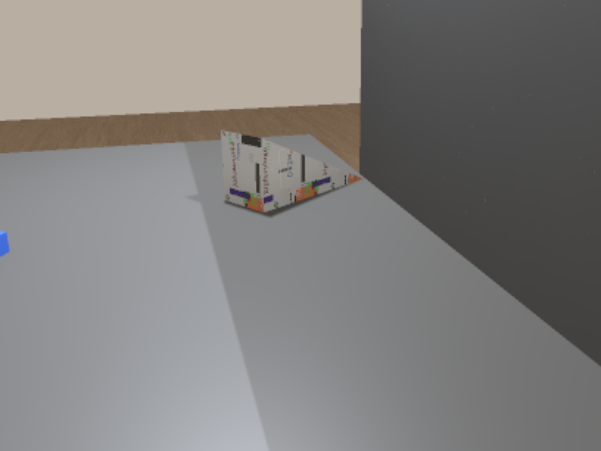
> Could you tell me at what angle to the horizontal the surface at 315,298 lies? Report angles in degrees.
0
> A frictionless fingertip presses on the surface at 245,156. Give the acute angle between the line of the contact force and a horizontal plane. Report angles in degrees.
0
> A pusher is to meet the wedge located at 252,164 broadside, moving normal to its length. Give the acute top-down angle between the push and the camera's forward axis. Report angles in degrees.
46
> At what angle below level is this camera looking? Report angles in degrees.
20
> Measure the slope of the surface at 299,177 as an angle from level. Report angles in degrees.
90
